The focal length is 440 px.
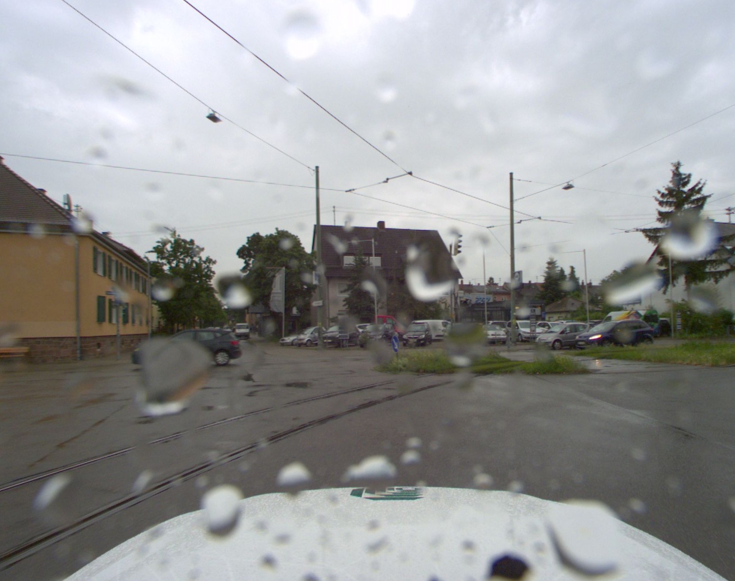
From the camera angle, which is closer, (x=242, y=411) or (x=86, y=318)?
(x=242, y=411)

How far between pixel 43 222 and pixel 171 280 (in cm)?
2453

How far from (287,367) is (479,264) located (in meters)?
13.7

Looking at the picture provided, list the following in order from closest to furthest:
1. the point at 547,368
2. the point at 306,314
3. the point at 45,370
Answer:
the point at 547,368, the point at 45,370, the point at 306,314

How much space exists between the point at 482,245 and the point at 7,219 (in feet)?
89.4

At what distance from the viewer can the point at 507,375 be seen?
11847 mm

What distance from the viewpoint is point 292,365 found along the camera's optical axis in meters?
16.6

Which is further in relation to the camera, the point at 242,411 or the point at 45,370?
the point at 45,370

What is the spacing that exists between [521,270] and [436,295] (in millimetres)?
21876

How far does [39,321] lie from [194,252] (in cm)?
2561

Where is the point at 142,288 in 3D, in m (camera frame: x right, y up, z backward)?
(-19.47, 0.06, -38.67)

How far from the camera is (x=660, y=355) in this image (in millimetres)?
15262

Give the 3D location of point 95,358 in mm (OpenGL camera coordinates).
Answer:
(-15235, -3818, -24767)

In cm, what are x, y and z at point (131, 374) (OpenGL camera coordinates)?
(-792, -283, -1478)

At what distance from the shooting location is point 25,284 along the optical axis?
74.2 ft

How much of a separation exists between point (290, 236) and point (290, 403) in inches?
1504

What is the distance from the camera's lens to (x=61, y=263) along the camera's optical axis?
23.1 m

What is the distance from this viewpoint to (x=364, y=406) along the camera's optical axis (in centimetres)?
786

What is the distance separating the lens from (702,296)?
1680 inches

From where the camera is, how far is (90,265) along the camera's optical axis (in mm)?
24167

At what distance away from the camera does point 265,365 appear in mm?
16692

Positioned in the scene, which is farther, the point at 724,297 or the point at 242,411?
the point at 724,297

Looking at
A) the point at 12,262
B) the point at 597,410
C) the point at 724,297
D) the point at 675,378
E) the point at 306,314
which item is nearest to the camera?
the point at 597,410
